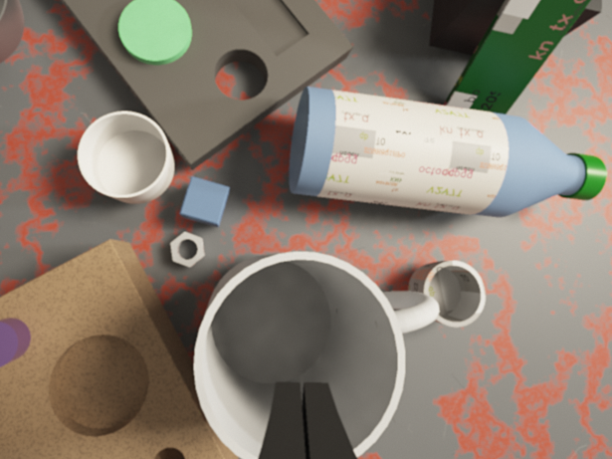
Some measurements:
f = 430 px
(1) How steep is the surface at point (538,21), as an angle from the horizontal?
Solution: 58 degrees.
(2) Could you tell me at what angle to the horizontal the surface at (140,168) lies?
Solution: 0 degrees.
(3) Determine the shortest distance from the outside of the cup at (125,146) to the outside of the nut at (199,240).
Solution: 3cm.
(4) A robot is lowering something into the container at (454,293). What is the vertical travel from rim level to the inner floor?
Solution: 2cm.
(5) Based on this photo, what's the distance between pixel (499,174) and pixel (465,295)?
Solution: 9cm.
